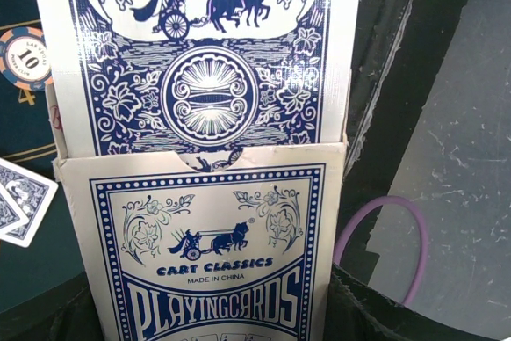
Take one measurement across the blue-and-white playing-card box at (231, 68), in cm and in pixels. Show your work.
Actual size ≈ 6.2 cm
Edges: (52, 68), (349, 68)
Apparent size = 349 - 52 = 297 px
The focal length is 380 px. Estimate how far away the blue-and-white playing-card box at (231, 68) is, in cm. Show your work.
Distance = focal length * actual size / apparent size = 380 * 6.2 / 297 = 7.9 cm
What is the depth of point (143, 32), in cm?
7.4
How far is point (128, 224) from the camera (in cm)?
8.8
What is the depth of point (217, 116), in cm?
8.2
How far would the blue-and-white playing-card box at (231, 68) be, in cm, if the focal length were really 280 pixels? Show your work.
Distance = focal length * actual size / apparent size = 280 * 6.2 / 297 = 5.8 cm
